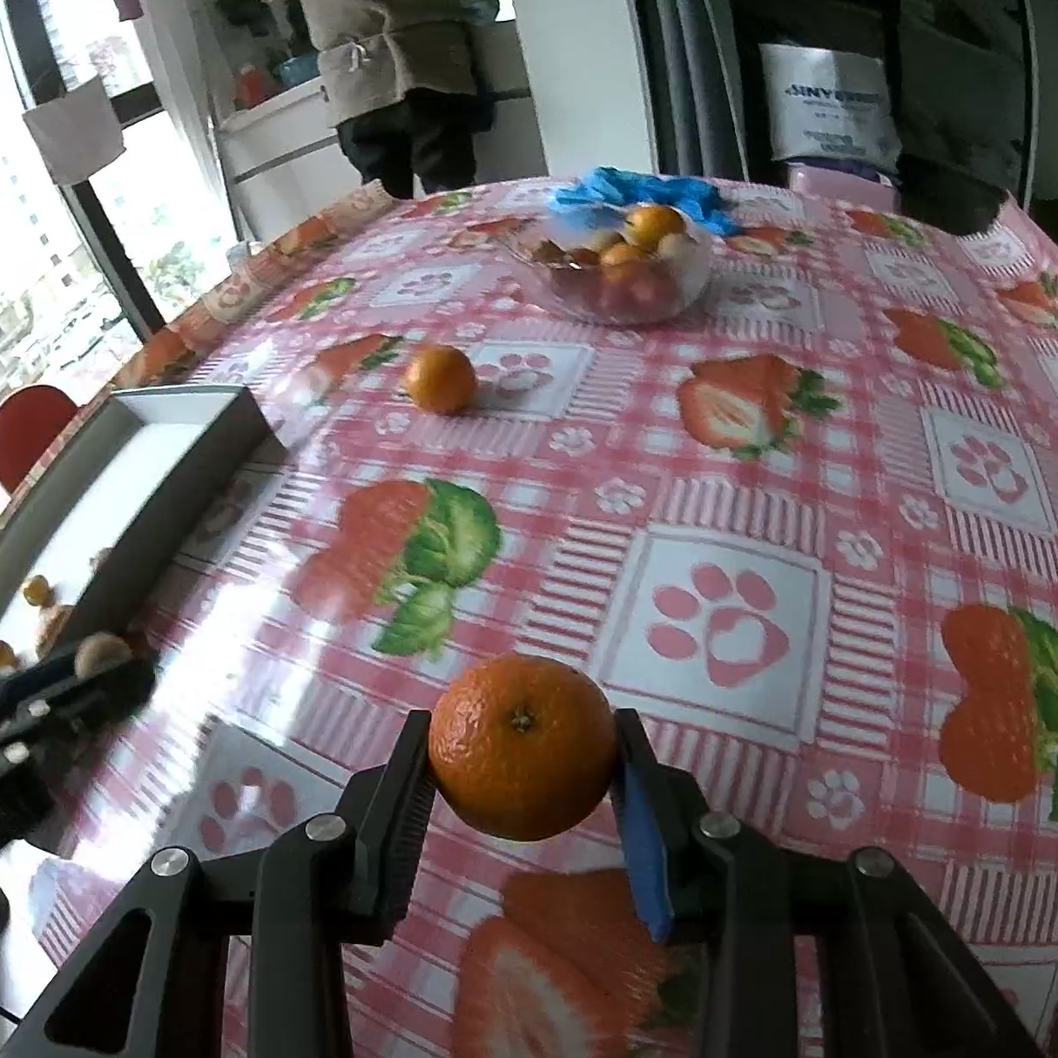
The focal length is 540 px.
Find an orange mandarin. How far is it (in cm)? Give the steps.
Pixel: (522, 746)
Edges: (427, 748), (616, 748)
Span in the image = 616 - 427 = 189 px
Actual span ~ 3.7 cm
Depth = focal length * actual span / span in the image = 540 * 3.7 / 189 = 10.6 cm
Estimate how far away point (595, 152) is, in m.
0.926
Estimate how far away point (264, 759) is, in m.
0.169
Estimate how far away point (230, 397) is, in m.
0.275
